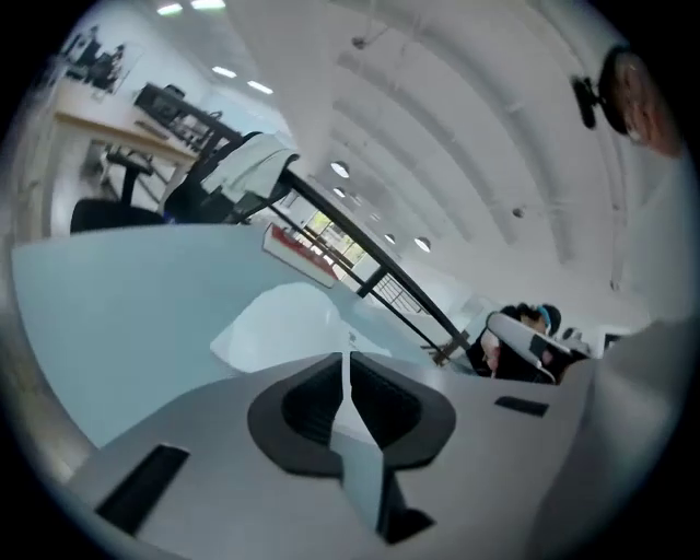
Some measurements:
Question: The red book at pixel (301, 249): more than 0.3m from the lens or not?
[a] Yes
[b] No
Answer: a

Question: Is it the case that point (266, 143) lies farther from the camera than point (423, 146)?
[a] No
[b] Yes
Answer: a

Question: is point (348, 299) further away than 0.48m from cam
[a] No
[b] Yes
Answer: b

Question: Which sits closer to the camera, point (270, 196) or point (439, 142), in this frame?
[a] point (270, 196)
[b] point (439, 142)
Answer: a

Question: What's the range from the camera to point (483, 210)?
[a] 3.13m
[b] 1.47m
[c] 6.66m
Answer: a

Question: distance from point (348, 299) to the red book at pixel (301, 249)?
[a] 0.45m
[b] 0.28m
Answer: b

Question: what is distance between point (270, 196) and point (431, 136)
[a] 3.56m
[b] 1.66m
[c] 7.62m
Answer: a

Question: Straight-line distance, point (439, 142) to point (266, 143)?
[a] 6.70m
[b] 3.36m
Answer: b

